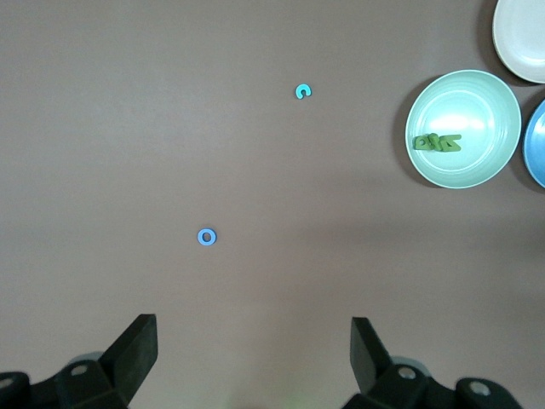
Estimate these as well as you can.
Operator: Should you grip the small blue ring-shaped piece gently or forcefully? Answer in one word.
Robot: Gently
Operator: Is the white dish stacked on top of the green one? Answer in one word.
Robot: No
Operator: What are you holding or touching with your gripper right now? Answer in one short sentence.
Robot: My gripper is open and isn't holding or touching anything.
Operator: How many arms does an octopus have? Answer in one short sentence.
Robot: An octopus has eight arms.
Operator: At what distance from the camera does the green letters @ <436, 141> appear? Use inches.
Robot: 22.4 inches
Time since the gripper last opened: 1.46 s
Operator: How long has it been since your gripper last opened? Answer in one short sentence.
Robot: It has been 1.46 s since my gripper last opened.
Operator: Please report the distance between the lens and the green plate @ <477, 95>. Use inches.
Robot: 22.2 inches
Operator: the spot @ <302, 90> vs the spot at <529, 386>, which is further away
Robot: the spot at <529, 386>
